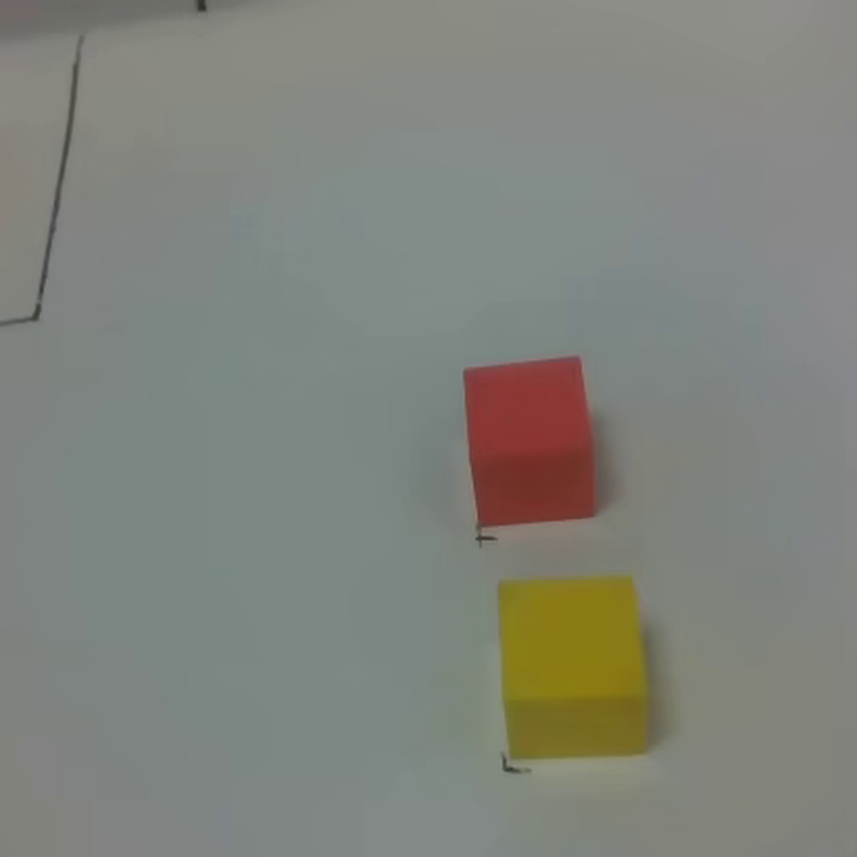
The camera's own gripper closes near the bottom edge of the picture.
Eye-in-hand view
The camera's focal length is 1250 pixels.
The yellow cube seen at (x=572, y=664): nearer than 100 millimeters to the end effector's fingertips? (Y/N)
N
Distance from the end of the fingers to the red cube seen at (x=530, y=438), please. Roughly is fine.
Looks like 30 centimeters.
